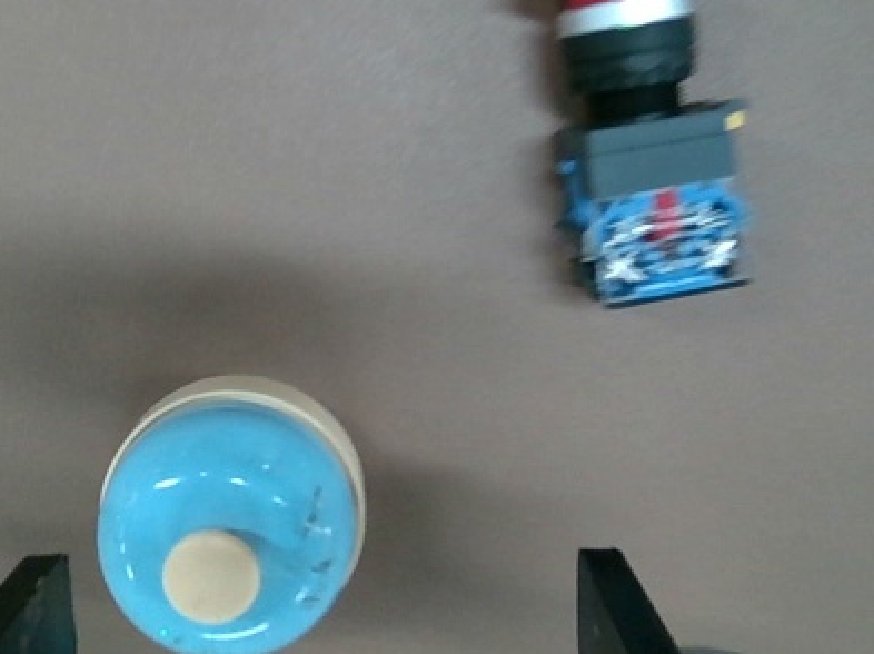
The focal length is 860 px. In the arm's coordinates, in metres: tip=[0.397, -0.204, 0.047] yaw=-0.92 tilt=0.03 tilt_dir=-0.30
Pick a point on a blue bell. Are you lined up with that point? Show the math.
Blue bell: pixel (234, 490)
Where the gripper would land: (327, 518)
Offset right in the picture: about -0.020 m
Offset up in the picture: about 0.007 m
Picture right, in the arm's axes = (cos(yaw), sin(yaw)) = (cos(-0.92), sin(-0.92)) = (0.606, -0.796)
Picture up, in the arm's axes = (-sin(yaw), cos(yaw)) = (0.796, 0.606)
Move = offset right * picture right + offset up * picture up = -0.020 * (0.606, -0.796) + 0.007 * (0.796, 0.606) = (-0.007, 0.020) m
New position = tip + move = (0.397, -0.204) + (-0.007, 0.020) = (0.390, -0.184) m
Distance to move = sqrt((-0.007)^2 + 0.020^2) = 0.021 m
Lined up (within 0.02 m)? 0.021 >= 0.02, so no
